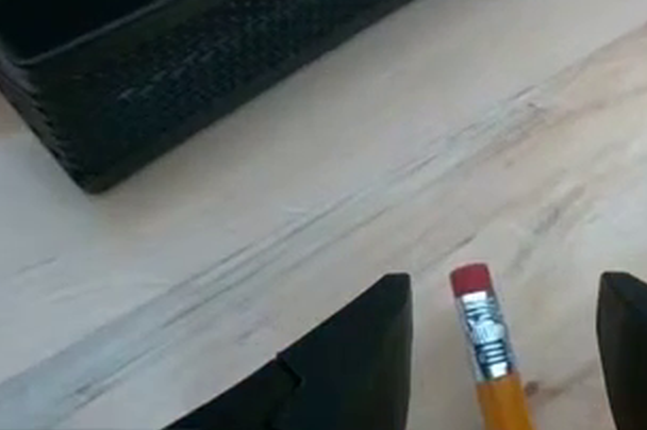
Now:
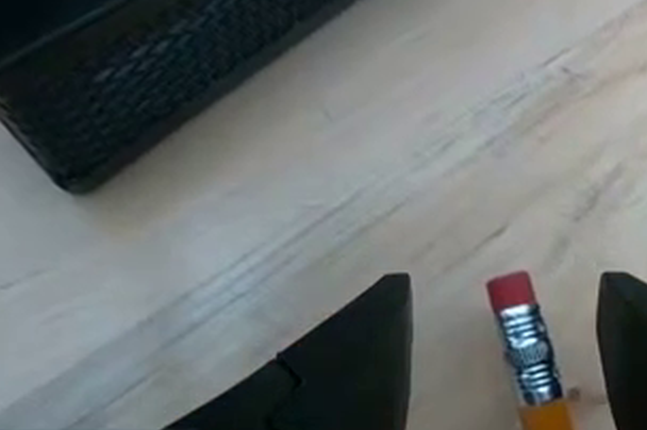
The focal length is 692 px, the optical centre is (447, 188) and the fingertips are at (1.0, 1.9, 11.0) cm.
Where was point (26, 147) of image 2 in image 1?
[49, 148]
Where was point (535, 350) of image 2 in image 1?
[491, 330]
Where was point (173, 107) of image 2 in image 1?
[180, 120]
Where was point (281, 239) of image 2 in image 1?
[270, 240]
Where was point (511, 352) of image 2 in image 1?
[470, 332]
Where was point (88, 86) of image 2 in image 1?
[110, 89]
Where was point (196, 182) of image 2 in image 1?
[197, 188]
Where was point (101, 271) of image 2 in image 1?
[107, 261]
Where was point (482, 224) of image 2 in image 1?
[452, 233]
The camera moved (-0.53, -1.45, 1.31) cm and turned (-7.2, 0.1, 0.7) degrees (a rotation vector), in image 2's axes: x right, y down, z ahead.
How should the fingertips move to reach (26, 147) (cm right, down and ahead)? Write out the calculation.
In image 1: (49, 148)
Lens distortion: small
Without the rotation = (49, 148) rotated by (7.2, -0.1, -0.7) degrees = (40, 65)
Shift in y = 65 - 147 = -82 px
Pixels from centre = 65 - 188 = -123 px
Depth = (focal length * move down - pixels from centre * move ahead) / shift = (692 * (-1.45) - (-123) * 1.31) / (-82) = (-1003.4 - (-161.13)) / (-82) = -842.27 / (-82) = 10.3 cm
Right of the camera = (x - centre x) * depth / focal length = (26 - 447) * 10.3 / 692 = -6.3 cm
Down from the camera = (y - centre y) * depth / focal length = (147 - 188) * 10.3 / 692 = -0.6 cm
From the fingertips = (right, down, depth) - fingertips = (-6.3, -0.6, 10.3) - (1.0, 1.9, 11.0) = (-7.3, -2.5, -0.7) cm
Between the fingers? no
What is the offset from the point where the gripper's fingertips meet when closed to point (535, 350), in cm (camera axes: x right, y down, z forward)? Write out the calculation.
In image 1: (491, 330)
Lens distortion: small
Without the rotation = (491, 330) rotated by (7.2, -0.1, -0.7) degrees = (490, 241)
Shift in y = 241 - 350 = -109 px
Pixels from centre = 241 - 188 = 53 px
Depth = (focal length * move down - pixels from centre * move ahead) / shift = (692 * (-1.45) - 53 * 1.31) / (-109) = (-1003.4 - 69.43) / (-109) = -1072.83 / (-109) = 9.8 cm
Right of the camera = (x - centre x) * depth / focal length = (535 - 447) * 9.8 / 692 = 1.2 cm
Down from the camera = (y - centre y) * depth / focal length = (350 - 188) * 9.8 / 692 = 2.3 cm
From the fingertips = (right, down, depth) - fingertips = (1.2, 2.3, 9.8) - (1.0, 1.9, 11.0) = (0.2, 0.4, -1.2) cm
Between the fingers? yes
